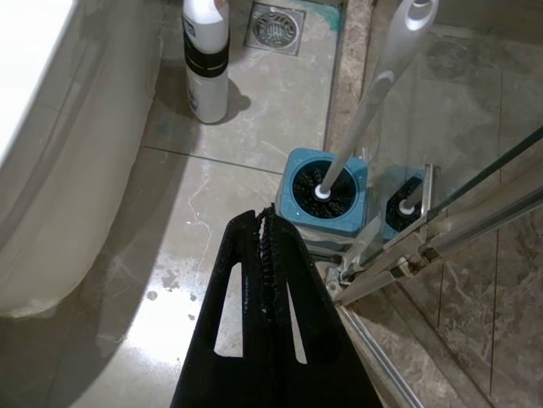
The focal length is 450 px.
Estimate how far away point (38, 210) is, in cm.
41.5
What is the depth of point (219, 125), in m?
0.733
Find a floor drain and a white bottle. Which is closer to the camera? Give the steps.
Floor drain: at (278, 27), depth ≈ 78.7 cm
White bottle: at (206, 62), depth ≈ 58.9 cm
Depths: 58.9 < 78.7
Answer: white bottle
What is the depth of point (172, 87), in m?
0.749
